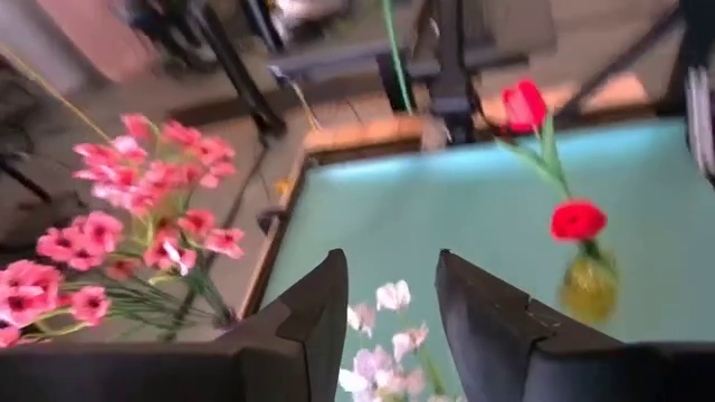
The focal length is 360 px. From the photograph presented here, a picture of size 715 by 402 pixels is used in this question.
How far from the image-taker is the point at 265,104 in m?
2.572

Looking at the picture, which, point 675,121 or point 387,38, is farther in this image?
point 387,38

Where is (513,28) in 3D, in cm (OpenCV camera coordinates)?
(38.0, -43.9, 89.5)

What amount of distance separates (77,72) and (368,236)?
5820 mm

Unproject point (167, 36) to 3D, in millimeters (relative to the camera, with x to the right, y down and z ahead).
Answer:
(-2139, -1857, 3956)

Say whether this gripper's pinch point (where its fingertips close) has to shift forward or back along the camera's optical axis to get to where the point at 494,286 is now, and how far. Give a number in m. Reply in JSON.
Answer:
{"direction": "back", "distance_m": 0.028}

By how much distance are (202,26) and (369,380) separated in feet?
8.032

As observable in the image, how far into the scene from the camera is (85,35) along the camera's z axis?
174.90 inches

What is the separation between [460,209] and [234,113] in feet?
9.616

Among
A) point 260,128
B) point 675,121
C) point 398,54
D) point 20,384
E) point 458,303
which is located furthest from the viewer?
point 260,128

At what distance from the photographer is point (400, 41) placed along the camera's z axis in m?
0.885

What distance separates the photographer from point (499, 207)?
24.69 inches

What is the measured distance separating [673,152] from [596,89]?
160 mm

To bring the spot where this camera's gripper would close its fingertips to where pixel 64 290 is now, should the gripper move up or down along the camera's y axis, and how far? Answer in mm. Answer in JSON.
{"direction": "down", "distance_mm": 55}

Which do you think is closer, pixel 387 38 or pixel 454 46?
pixel 454 46

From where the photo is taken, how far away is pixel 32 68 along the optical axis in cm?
454.3

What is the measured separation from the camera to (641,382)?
38mm

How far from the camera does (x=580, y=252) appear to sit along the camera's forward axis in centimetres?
43.7

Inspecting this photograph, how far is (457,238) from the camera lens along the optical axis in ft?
2.012

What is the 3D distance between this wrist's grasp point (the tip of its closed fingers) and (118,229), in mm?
300

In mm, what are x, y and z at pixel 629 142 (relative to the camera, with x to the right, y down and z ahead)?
(467, -108, 622)

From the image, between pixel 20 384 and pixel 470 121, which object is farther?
pixel 470 121

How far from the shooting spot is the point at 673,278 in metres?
0.470

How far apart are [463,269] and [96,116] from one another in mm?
5178

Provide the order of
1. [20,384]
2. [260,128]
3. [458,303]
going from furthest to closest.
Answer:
[260,128] → [458,303] → [20,384]

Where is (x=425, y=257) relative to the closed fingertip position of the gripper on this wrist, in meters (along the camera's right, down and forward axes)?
(0.098, 0.070, 0.500)

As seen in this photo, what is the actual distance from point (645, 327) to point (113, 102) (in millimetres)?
5256
